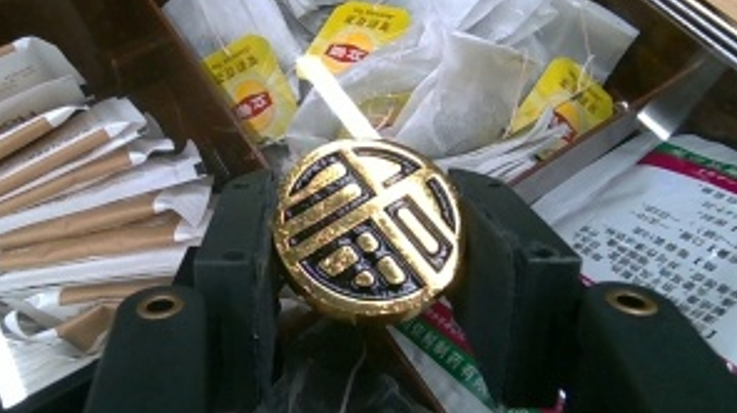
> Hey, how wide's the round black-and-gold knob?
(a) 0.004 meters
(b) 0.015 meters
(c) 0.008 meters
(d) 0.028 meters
d
